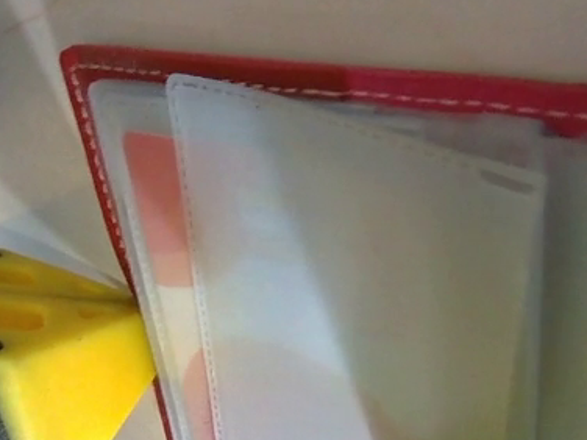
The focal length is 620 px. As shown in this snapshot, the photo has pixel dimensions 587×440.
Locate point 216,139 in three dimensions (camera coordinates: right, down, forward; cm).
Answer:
(-1.1, -1.1, 9.0)

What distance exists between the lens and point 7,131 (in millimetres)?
142

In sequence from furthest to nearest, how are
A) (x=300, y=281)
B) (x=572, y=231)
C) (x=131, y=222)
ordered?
(x=131, y=222)
(x=300, y=281)
(x=572, y=231)

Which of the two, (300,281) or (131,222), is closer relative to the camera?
(300,281)

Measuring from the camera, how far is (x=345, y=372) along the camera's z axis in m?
0.090

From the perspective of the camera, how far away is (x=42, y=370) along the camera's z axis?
3.99 inches

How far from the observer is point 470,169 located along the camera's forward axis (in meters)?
0.066

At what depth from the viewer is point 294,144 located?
0.264 feet

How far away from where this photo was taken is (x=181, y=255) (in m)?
0.105

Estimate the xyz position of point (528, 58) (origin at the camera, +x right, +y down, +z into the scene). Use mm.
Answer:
(24, -16, 63)

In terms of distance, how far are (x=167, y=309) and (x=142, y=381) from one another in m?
0.022

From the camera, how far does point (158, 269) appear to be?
0.111m

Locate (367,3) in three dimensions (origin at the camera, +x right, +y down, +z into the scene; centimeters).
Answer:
(0.9, -2.5, 7.2)

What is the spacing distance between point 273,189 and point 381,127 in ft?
0.065

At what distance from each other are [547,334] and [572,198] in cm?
1.7

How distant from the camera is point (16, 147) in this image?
142 millimetres

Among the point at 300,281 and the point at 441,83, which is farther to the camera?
the point at 300,281

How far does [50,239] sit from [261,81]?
0.087m

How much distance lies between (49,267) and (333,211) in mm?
80

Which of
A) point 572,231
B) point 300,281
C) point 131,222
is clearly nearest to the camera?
point 572,231

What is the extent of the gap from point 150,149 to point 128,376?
0.049 m

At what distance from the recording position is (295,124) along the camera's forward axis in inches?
3.13

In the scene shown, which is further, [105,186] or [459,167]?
[105,186]
